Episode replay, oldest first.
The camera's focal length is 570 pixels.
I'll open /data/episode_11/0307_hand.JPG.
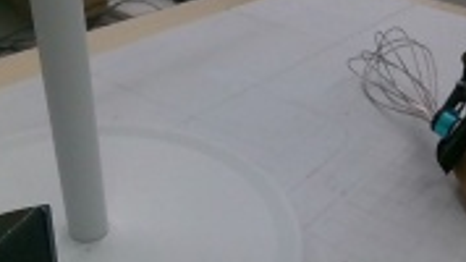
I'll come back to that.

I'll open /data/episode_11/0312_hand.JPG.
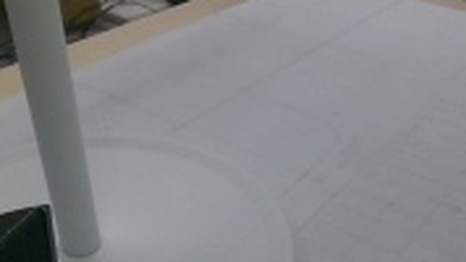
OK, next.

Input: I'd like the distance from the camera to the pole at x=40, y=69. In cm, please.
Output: 23.1 cm
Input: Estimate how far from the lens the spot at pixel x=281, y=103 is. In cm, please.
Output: 45.5 cm
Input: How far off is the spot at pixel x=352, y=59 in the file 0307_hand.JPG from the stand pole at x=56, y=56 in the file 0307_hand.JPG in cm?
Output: 36.3 cm
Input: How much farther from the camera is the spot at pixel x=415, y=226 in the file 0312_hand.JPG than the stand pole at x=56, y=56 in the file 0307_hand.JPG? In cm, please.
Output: 8.8 cm
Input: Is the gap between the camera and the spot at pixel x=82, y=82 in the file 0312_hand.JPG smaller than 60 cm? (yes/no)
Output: yes
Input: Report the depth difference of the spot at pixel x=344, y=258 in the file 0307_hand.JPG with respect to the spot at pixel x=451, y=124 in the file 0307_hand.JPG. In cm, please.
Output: -6.3 cm
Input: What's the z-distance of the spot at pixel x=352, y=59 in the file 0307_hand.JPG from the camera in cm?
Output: 54.3 cm
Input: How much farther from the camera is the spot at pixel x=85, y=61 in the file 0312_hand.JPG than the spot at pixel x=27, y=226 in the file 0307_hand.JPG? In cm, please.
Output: 43.1 cm
